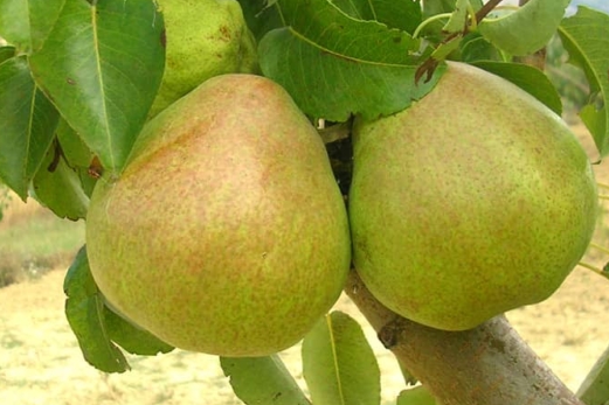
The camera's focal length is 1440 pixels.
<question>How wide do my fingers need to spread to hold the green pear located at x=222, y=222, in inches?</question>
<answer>3.3in</answer>
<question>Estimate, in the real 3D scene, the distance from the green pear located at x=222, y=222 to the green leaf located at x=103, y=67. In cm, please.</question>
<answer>6.1cm</answer>
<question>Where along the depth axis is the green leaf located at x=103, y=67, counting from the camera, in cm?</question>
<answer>44.8cm</answer>
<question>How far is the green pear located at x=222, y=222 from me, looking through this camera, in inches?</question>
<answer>17.8in</answer>
